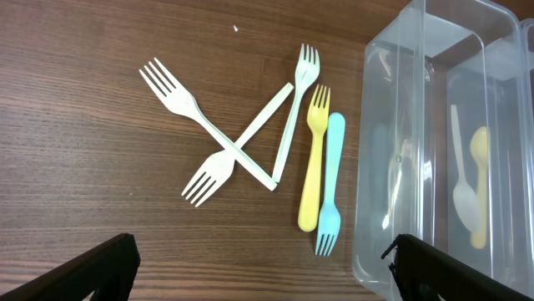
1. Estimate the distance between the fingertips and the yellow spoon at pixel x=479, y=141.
0.370 meters
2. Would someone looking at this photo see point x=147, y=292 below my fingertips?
Yes
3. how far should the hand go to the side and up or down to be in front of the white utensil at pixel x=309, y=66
0.047 meters right, 0.024 meters up
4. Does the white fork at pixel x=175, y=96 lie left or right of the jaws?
Left
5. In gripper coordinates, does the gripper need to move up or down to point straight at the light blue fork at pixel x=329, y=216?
Down
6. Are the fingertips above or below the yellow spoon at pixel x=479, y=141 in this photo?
Below
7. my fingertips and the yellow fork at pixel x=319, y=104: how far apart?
0.240 meters
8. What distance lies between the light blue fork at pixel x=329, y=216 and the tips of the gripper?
0.205 meters
